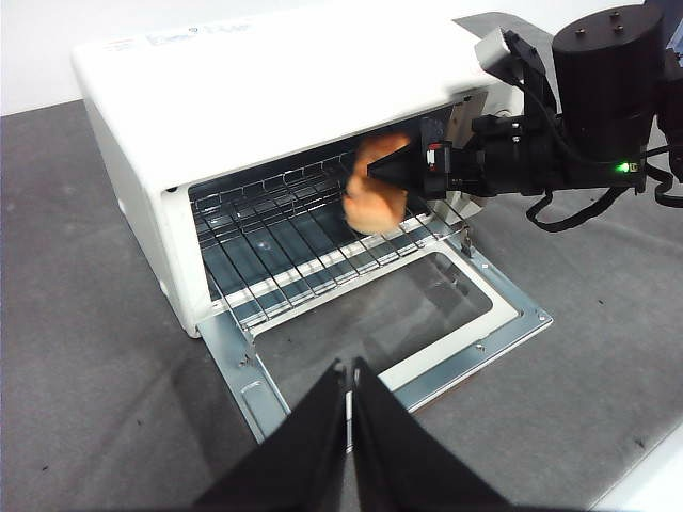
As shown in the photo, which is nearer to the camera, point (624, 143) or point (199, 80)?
point (624, 143)

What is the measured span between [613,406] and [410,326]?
19.8 centimetres

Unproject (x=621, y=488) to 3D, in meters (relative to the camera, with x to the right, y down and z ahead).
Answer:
(0.225, 0.192, 0.401)

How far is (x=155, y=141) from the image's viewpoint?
1.077ft

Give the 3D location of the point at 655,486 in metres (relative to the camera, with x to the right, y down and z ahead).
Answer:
(0.256, 0.193, 0.404)

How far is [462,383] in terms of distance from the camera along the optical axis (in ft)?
1.48

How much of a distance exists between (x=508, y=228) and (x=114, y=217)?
46.7 cm

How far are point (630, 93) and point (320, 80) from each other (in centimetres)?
22.5

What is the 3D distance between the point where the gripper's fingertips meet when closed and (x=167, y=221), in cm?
23.9

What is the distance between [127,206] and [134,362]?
0.14m

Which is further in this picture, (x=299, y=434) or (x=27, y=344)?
(x=27, y=344)

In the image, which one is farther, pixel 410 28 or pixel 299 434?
pixel 410 28

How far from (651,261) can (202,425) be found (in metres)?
0.53

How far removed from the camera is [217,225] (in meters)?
0.54

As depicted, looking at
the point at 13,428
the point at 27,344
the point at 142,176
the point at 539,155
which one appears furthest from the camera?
the point at 27,344

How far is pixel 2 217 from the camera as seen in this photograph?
21.28 inches

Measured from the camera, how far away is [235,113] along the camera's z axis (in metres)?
0.36

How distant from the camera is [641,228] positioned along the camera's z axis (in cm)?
62.3

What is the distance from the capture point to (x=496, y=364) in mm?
470

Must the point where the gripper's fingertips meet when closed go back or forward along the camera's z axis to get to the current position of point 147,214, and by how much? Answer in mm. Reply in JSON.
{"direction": "forward", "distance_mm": 215}

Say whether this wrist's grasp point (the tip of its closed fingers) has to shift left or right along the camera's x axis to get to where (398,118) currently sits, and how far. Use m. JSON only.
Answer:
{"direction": "right", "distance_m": 0.038}

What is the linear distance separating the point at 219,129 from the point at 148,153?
2.01 inches

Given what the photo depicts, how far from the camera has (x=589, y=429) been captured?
0.43m

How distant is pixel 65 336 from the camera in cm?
44.9

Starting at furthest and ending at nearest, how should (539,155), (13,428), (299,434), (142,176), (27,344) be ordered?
(27,344) > (13,428) > (539,155) > (142,176) > (299,434)

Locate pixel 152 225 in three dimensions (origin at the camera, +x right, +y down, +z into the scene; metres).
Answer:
(-0.140, -0.022, 0.344)

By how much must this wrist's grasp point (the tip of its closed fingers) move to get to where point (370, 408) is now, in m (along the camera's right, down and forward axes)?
(0.003, -0.001, -0.032)
